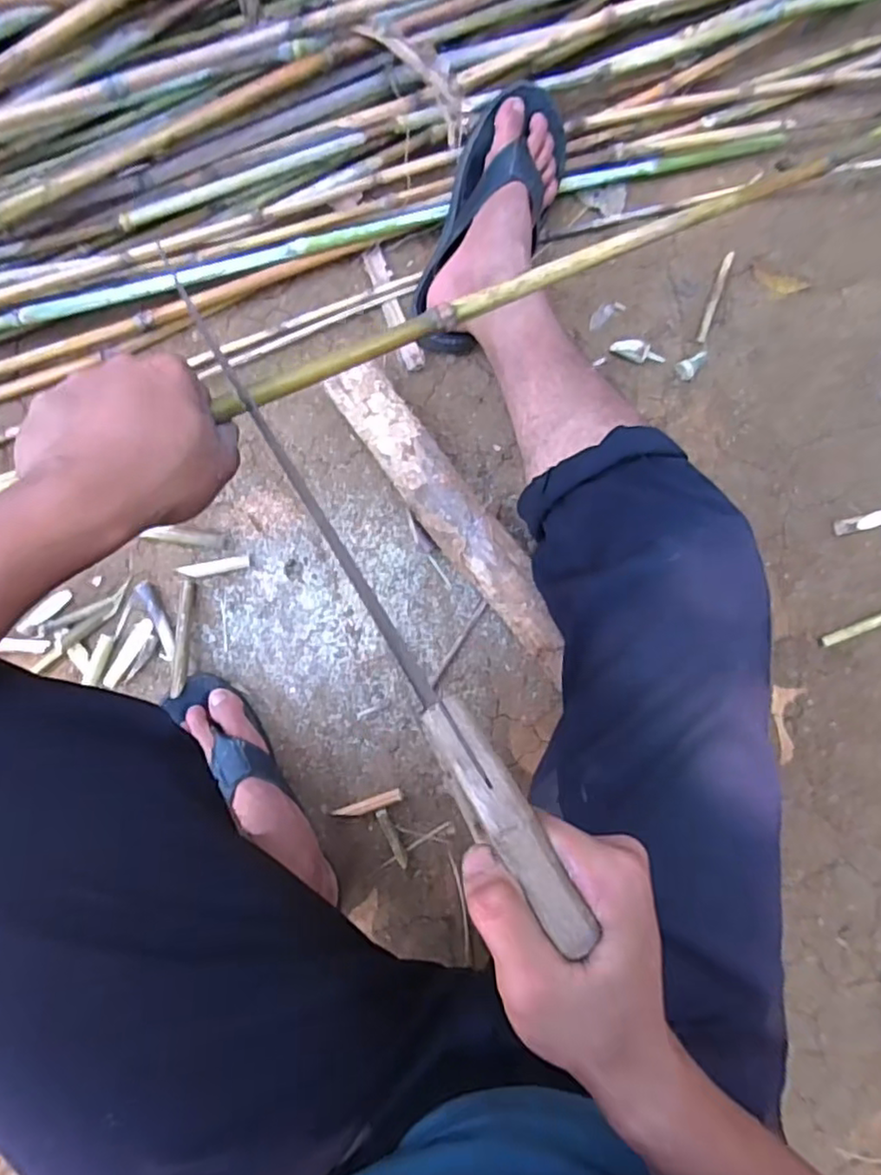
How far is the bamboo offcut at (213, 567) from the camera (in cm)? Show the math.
Edge pixels: (180, 575), (250, 560)
Actual size ≈ 7.7 cm
Size in the image = √((250 − 180)² + (575 − 560)²) = 72 px
Focal length ≈ 650 px
Distance from the camera = focal length × actual size / size in the image = 650 × 7.7 / 72 = 69.5 cm
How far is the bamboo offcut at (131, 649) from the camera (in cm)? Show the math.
Edge pixels: (149, 619), (108, 689)
Actual size ≈ 8.5 cm
Size in the image = √((149 − 108)² + (689 − 619)²) = 81 px
Distance from the camera = focal length × actual size / size in the image = 650 × 8.5 / 81 = 68.2 cm
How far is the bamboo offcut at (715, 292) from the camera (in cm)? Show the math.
Edge pixels: (732, 251), (698, 344)
Actual size ≈ 11.8 cm
Size in the image = √((732 − 698)² + (344 − 251)²) = 99 px
Distance from the camera = focal length × actual size / size in the image = 650 × 11.8 / 99 = 77.5 cm
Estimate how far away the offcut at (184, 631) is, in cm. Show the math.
Edge pixels: (187, 580), (177, 696)
Actual size ≈ 12.0 cm
Size in the image = √((187 − 177)² + (696 − 580)²) = 116 px
Distance from the camera = focal length × actual size / size in the image = 650 × 12.0 / 116 = 67.2 cm
